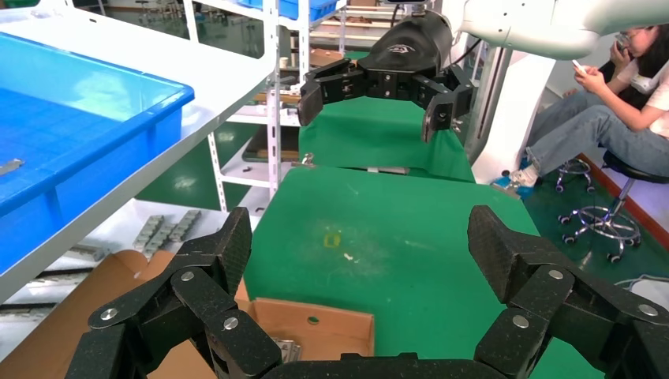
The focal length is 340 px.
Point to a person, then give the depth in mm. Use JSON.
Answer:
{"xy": [611, 102], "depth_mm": 1530}

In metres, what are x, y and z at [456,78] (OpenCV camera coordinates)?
(0.104, -0.099, 0.293)

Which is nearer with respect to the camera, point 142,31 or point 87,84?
point 87,84

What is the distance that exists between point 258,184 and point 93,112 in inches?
50.22

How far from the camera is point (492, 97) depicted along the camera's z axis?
1.730 m

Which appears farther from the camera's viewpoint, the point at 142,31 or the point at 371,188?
the point at 371,188

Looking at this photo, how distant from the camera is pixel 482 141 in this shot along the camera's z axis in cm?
187.0

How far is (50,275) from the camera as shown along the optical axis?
0.689 metres

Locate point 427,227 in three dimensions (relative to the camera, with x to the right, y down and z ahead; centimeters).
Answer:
(19.7, 7.1, 72.9)

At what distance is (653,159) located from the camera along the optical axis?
1.559 meters

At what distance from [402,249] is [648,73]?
68.76 inches

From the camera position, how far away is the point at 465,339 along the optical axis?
1.680 ft

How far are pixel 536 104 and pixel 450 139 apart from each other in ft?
2.382

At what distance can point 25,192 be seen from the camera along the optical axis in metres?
0.223

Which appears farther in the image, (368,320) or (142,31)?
(142,31)

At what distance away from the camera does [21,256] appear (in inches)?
9.48

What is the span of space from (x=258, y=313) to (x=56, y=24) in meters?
0.609

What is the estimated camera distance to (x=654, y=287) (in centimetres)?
167.0
